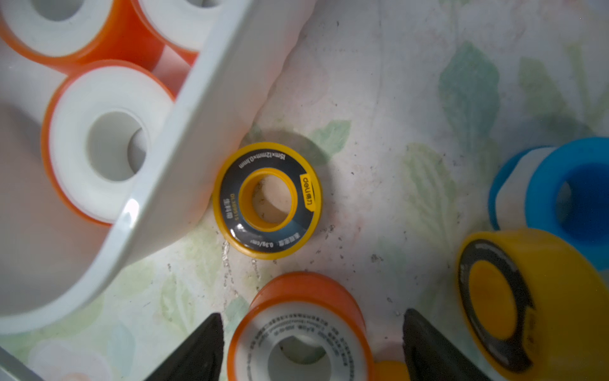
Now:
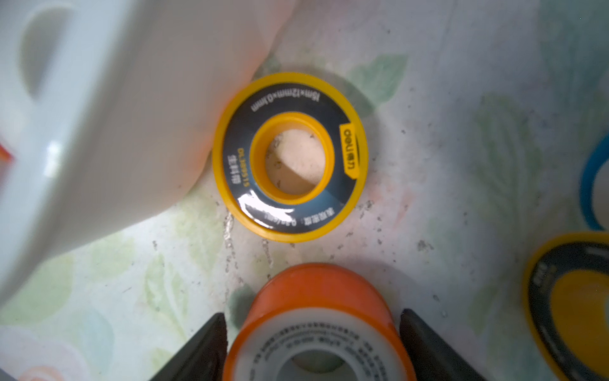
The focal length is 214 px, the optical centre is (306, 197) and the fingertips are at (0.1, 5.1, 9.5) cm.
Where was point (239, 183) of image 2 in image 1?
[231, 218]
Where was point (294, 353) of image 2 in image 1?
[280, 339]
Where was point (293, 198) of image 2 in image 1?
[271, 226]
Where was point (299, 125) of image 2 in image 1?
[273, 176]
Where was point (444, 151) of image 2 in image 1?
[384, 186]
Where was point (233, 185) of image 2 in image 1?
[227, 219]
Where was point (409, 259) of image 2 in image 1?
[365, 270]
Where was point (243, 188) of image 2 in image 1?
[234, 221]
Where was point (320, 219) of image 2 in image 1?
[290, 241]
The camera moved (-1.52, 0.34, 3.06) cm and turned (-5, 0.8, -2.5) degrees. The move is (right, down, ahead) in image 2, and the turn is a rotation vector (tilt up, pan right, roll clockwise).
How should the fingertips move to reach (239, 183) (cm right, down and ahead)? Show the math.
In image 1: (231, 218)
Lens distortion: small, but non-square pixels can throw off triangulation
Depth by eye: about 7.6 cm
Right of the camera = (x - centre x) * depth / focal length = (239 - 306) * 7.6 / 214 = -2.4 cm
Down from the camera = (y - centre y) * depth / focal length = (183 - 197) * 7.6 / 214 = -0.5 cm
Offset = (right, down, depth) - fingertips = (-2.4, -0.5, 7.6) - (0.1, 5.1, 9.5) = (-2.5, -5.6, -1.9) cm
Is that point where the fingertips would close? no
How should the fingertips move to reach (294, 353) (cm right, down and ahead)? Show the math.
In image 1: (280, 339)
Lens distortion: small
With the camera's turn undone = (280, 339) rotated by (5, -0.8, 2.5) degrees = (273, 313)
Parallax in y = 313 - 353 = -40 px
Pixels from centre = 313 - 197 = 116 px
Depth = (focal length * move down - pixels from centre * move ahead) / parallax = (214 * 0.34 - 116 * 3.06) / (-40) = (72.76 - 354.96) / (-40) = -282.2 / (-40) = 7.1 cm
Right of the camera: about -0.4 cm
Down from the camera: about 4.8 cm
Offset = (right, down, depth) - fingertips = (-0.4, 4.8, 7.1) - (0.1, 5.1, 9.5) = (-0.5, -0.3, -2.4) cm
Is that point where the fingertips would close? maybe
